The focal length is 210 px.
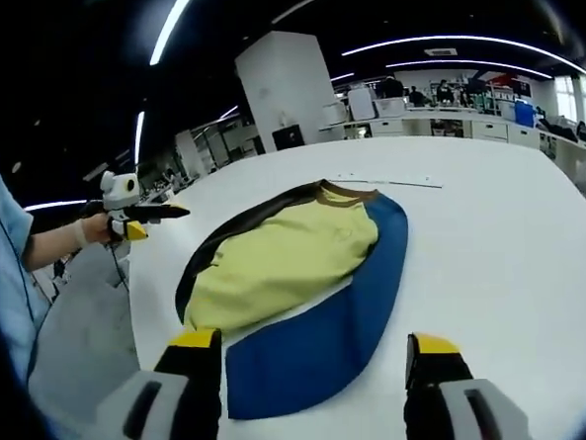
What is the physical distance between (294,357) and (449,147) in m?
0.769

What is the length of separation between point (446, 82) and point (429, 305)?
20.927 feet

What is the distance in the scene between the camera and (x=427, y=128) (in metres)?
3.393

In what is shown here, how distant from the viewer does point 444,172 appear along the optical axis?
1.271ft

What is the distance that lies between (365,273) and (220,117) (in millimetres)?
6344

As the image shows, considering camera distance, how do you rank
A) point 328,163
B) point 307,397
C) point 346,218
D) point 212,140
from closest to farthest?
point 307,397
point 346,218
point 328,163
point 212,140

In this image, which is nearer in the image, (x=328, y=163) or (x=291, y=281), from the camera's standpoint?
(x=291, y=281)

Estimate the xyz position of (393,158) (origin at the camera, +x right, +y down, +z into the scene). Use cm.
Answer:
(30.3, -19.3, 56.7)

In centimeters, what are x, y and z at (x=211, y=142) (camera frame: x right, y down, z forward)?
(-235.3, -223.9, 542.2)

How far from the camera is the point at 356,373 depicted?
11.6 centimetres

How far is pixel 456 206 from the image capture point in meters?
0.267

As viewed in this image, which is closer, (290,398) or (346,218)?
(290,398)

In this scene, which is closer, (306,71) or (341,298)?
(341,298)

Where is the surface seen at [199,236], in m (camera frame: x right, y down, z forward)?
(-0.245, 0.040, 0.504)

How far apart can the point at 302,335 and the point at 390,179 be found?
0.394 metres

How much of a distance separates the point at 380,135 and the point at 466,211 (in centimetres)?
216.0

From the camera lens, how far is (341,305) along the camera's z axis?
0.188 metres

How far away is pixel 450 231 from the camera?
22.4 centimetres

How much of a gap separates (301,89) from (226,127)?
12.352ft

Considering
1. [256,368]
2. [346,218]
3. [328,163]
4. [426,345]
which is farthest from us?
[328,163]

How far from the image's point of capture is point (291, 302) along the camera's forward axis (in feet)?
0.665

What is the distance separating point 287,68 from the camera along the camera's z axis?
2.413 metres

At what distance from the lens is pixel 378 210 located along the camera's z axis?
1.061 ft
